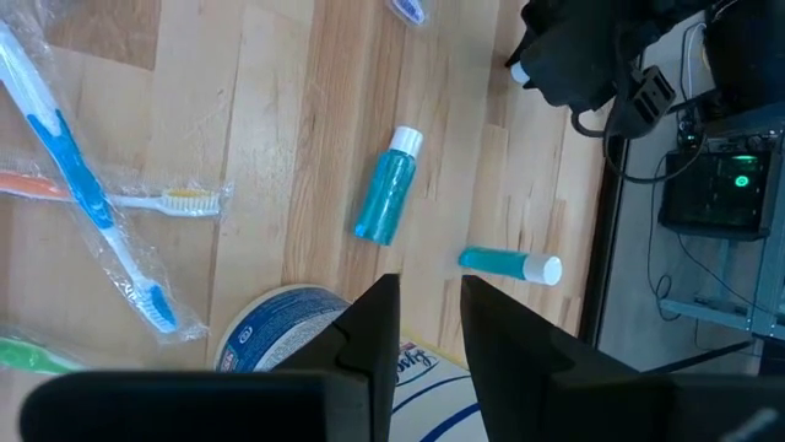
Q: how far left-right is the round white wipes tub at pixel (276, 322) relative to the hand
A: left 7.6 centimeters
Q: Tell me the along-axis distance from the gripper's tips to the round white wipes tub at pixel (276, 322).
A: ~9.5 centimeters
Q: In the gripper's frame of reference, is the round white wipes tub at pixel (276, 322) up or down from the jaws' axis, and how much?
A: down 7.6 centimeters
